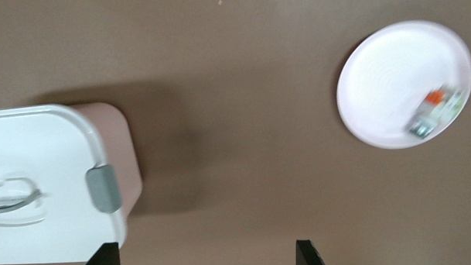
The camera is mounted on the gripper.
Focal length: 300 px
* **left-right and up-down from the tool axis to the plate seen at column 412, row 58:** right by 286mm; up by 143mm
